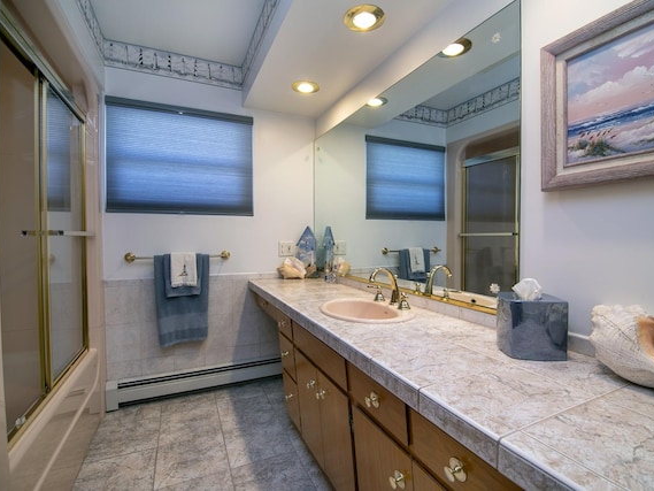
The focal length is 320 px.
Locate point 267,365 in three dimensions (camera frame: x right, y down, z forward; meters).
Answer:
(-0.46, 0.93, 2.51)

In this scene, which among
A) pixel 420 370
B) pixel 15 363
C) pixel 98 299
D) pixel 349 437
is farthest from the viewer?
pixel 98 299

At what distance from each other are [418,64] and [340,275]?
1388mm

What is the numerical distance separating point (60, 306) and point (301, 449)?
1.43m

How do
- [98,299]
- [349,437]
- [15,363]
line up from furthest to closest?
[98,299]
[15,363]
[349,437]

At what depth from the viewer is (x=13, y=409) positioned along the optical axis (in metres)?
1.16

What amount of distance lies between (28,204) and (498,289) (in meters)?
1.93

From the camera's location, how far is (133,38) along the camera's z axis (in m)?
2.06

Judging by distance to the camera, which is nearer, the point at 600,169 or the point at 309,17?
the point at 600,169

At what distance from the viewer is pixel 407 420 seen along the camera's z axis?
2.58 ft

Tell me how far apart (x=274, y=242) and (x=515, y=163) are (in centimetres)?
180

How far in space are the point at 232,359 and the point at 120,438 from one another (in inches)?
30.8

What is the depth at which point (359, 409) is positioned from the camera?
1021 mm

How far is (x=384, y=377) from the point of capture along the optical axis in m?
0.82

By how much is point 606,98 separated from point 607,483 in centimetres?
88

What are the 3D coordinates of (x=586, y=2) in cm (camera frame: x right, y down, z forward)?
(71, -67, 86)

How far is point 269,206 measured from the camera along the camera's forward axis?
2.50 meters

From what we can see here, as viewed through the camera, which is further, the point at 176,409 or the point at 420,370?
the point at 176,409

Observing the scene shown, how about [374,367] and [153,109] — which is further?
[153,109]

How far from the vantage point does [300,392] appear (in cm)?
157

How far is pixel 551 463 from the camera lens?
1.49 ft

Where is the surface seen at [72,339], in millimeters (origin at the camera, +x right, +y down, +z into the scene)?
(-1377, 513, 1784)

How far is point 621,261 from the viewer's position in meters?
0.80
